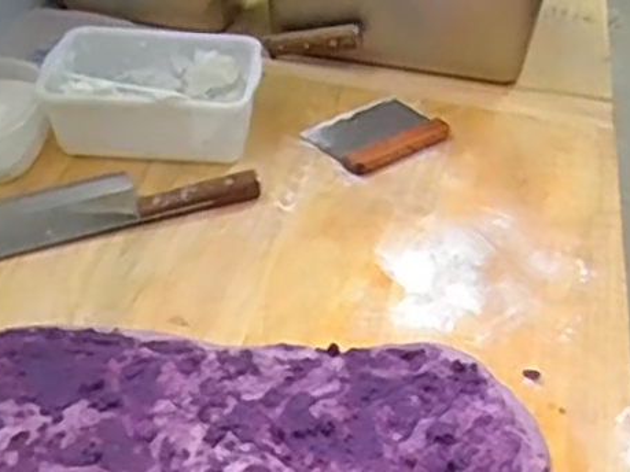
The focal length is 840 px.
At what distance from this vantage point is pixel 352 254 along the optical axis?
0.83 m

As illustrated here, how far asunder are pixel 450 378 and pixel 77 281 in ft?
1.17

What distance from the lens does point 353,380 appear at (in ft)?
2.25

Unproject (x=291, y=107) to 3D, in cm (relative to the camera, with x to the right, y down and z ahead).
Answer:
(-2.9, -15.9, 104.6)

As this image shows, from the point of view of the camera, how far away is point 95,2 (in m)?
1.20

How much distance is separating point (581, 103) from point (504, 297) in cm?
38.8

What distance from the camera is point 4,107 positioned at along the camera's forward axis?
3.058 feet

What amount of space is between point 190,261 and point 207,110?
0.565 ft

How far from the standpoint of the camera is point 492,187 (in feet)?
3.05

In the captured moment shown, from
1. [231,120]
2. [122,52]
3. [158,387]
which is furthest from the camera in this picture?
[122,52]

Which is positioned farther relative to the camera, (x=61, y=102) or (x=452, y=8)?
(x=452, y=8)

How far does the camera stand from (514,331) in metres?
0.76

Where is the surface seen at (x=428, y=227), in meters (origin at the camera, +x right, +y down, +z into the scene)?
(0.119, -0.009, 0.870)

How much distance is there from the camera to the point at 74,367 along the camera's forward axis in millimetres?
701

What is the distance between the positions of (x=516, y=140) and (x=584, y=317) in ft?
0.98

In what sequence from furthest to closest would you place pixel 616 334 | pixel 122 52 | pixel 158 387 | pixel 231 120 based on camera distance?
pixel 122 52 > pixel 231 120 > pixel 616 334 > pixel 158 387

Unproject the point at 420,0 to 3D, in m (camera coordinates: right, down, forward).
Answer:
(0.132, -0.294, 1.043)

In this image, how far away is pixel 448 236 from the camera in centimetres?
85.7

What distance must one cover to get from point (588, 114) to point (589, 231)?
0.769 feet

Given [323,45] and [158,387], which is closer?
[158,387]

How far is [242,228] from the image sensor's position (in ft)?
2.79

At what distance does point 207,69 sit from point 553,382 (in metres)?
0.56

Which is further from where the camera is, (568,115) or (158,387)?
(568,115)
